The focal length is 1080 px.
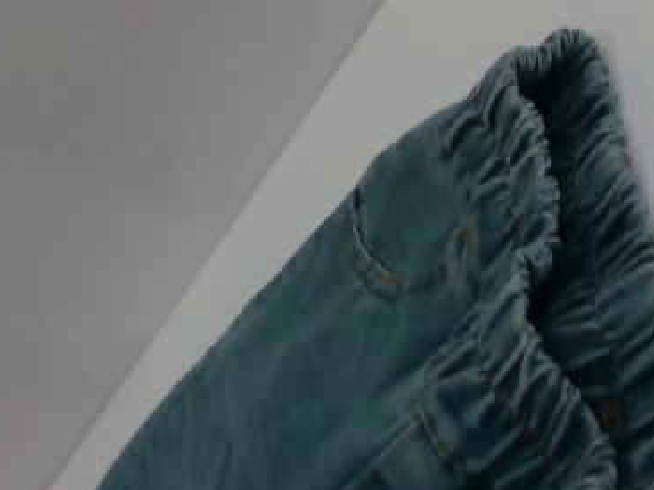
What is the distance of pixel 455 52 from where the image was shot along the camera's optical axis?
16.58 inches

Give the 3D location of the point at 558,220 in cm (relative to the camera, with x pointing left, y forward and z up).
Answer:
(-6.4, 29.8, 0.7)

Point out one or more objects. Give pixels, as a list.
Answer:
- crinkled waist band (585,366)

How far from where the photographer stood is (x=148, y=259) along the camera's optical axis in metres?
0.614

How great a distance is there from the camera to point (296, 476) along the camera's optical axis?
404 mm

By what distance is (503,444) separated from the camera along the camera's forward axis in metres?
0.264

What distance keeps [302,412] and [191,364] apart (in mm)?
183

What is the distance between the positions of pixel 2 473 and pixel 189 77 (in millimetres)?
366

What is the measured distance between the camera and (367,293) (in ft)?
1.285

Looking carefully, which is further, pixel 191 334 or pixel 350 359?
pixel 191 334

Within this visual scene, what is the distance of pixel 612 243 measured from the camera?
11.06 inches

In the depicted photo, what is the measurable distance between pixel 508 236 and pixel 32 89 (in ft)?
0.998

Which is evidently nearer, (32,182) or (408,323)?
(408,323)

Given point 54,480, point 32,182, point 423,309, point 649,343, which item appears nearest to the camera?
point 649,343

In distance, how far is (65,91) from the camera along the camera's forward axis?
0.528m

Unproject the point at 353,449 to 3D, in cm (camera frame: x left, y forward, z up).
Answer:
(-0.8, 30.4, -5.8)

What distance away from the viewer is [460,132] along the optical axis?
1.095ft

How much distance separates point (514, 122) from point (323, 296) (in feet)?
0.462
